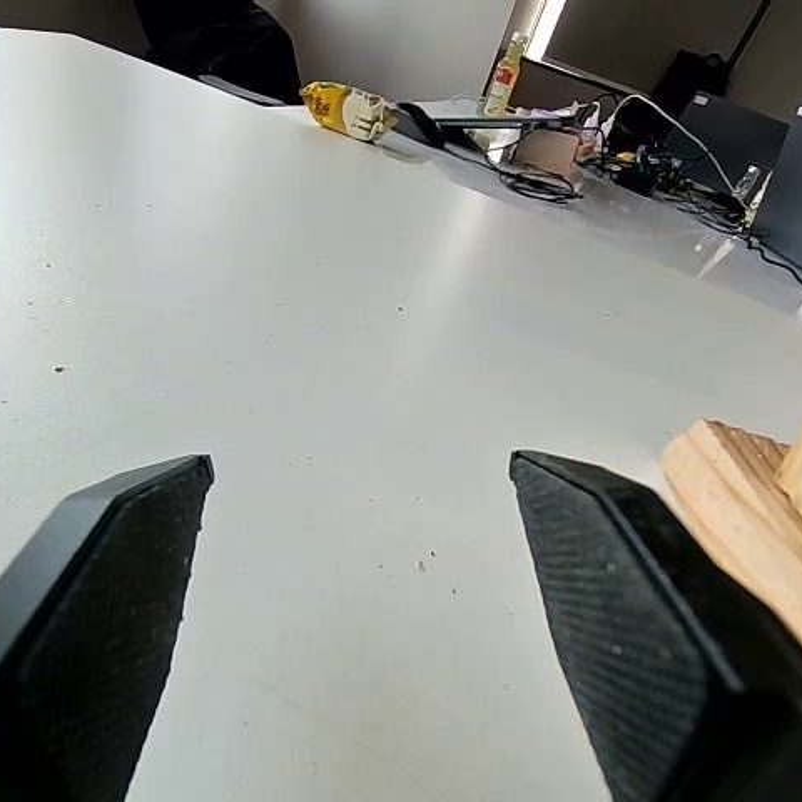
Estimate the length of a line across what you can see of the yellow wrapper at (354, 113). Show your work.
Actual span ≈ 10.3 cm
Edges: (301, 95), (390, 125)
Span in pixels = √((390 − 301)² + (125 − 95)²) = 94 px
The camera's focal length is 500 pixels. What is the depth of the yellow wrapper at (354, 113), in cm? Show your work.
Distance from the camera = focal length × actual span ÷ span in pixels = 500 × 10.3 ÷ 94 = 54.8 cm
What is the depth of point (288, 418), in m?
0.167
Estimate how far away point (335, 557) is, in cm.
13.1
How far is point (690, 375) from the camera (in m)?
0.298
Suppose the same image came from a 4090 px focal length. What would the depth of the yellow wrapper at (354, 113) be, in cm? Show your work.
Distance from the camera = focal length × actual span ÷ span in pixels = 4090 × 10.3 ÷ 94 = 448.2 cm
